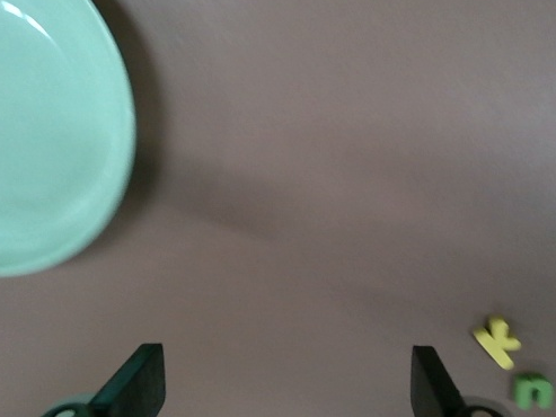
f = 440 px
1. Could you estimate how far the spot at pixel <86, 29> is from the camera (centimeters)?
24.8 cm.
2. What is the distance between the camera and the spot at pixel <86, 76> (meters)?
It's roughly 0.259 m from the lens.
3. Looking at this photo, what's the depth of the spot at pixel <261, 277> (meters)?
It's roughly 0.290 m from the lens.
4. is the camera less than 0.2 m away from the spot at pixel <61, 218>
no
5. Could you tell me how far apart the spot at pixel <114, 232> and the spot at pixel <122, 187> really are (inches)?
Roughly 1.9 in.
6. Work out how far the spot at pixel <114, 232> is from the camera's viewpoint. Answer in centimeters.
I'd say 29.1 cm.
